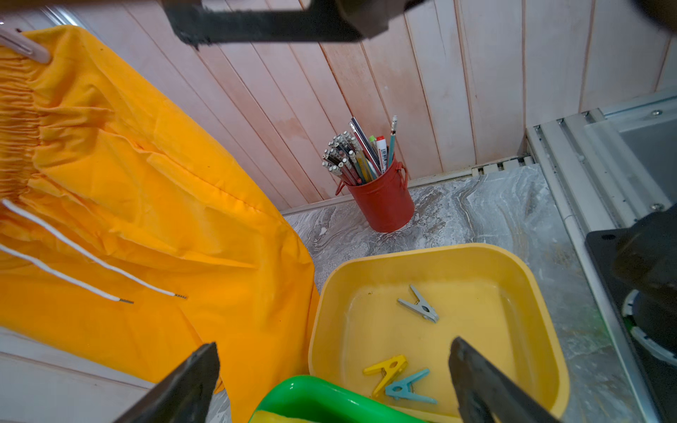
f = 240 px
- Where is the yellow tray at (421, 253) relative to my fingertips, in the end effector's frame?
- right 11.4 cm / down 8.9 cm / forward 18.9 cm
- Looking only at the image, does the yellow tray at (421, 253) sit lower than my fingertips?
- no
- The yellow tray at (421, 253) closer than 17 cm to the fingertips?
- no
